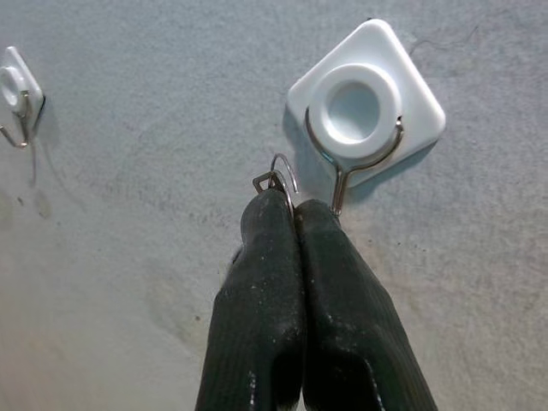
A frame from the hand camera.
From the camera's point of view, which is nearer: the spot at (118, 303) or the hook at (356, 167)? Out of the spot at (118, 303) and the hook at (356, 167), closest to the camera is the hook at (356, 167).
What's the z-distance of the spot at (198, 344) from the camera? Seen from the camera, the spot at (198, 344) lies at a depth of 201 millimetres.
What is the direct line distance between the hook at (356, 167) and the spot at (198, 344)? The real-world distance between the hook at (356, 167) and the spot at (198, 344) is approximately 149 millimetres.
